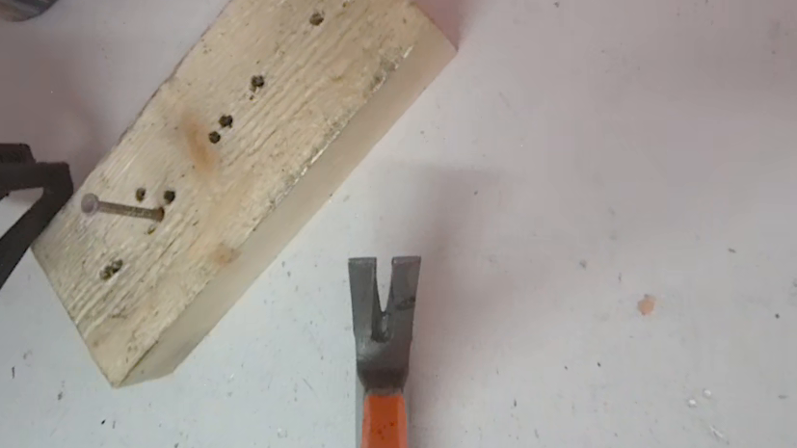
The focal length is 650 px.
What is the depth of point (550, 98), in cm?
27.3
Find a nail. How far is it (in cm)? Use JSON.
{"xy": [124, 212], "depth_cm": 29.3}
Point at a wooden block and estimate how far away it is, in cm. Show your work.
Pixel: (267, 125)
Edge pixels: (154, 92), (305, 224)
Size in pixels = √((305 − 154)² + (224 − 92)²) = 201 px
True size ≈ 8.8 cm
Distance from the camera = focal length × true size / size in pixels = 650 × 8.8 / 201 = 28.5 cm
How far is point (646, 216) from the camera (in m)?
0.25
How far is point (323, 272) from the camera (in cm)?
29.6
